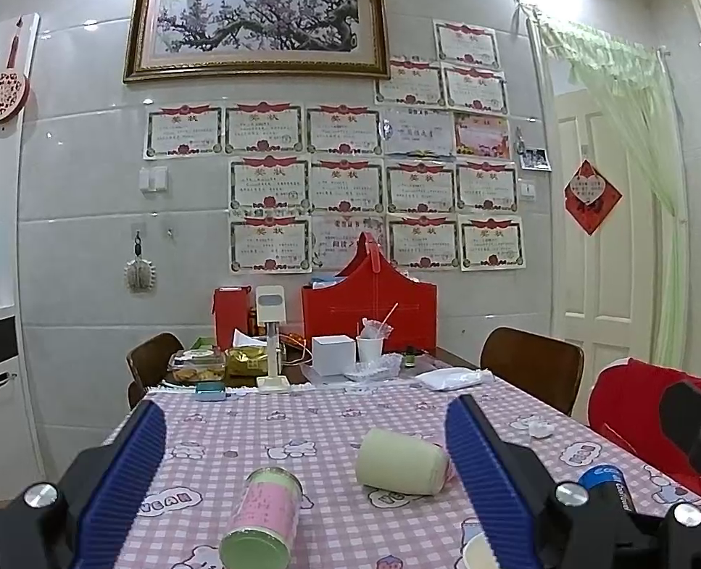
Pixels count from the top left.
Operator: What depth would a depth sensor at the camera report for the surface at x=613, y=308? Roughly is fine. Tell me briefly.
Robot: About 2.2 m.
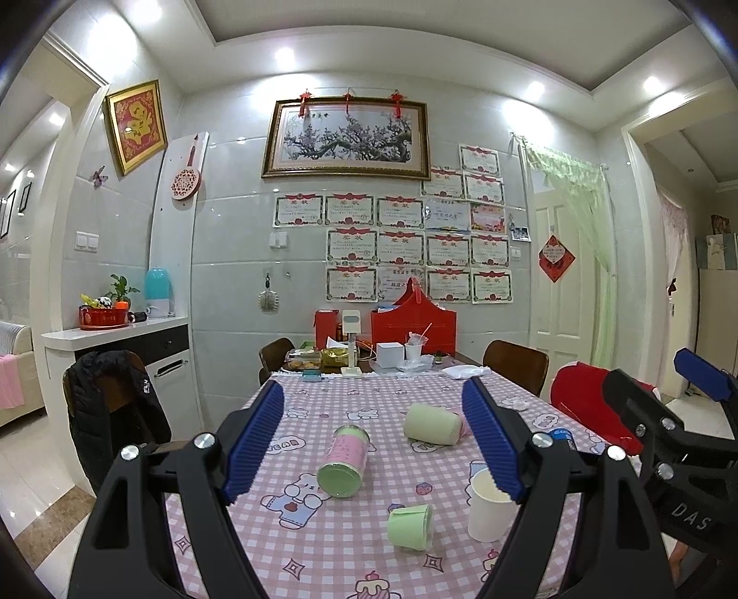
Operator: What depth would a depth sensor at the camera report for the surface at x=580, y=364? Roughly is fine. Tell me briefly.
Robot: About 0.7 m.
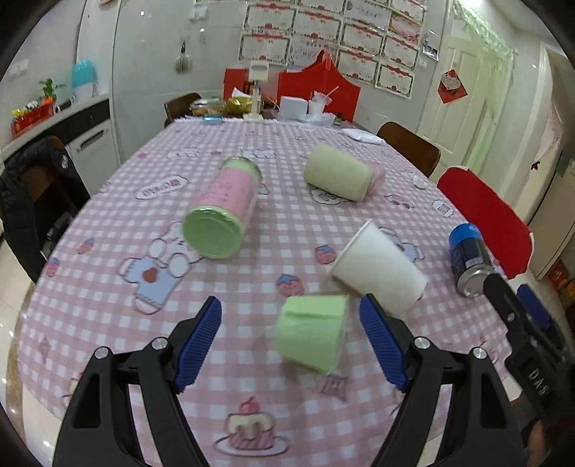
Operator: What depth would a depth sensor at the camera report for the surface at x=149, y=119? Roughly is fine. Tell me briefly.
Robot: About 1.0 m.
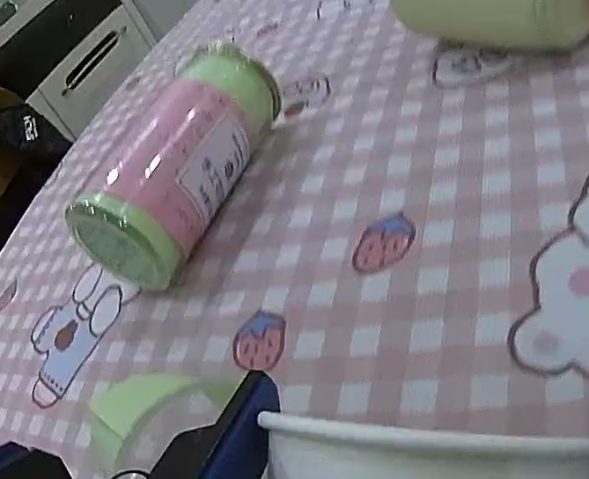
Operator: What depth would a depth sensor at the camera report for the surface at x=340, y=347? Roughly is fine. Tell me briefly.
Robot: About 0.2 m.
